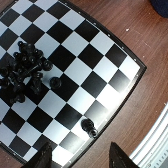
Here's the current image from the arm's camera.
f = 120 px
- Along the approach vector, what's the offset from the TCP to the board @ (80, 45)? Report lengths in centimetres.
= 12.5
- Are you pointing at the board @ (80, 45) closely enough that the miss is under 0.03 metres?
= nope
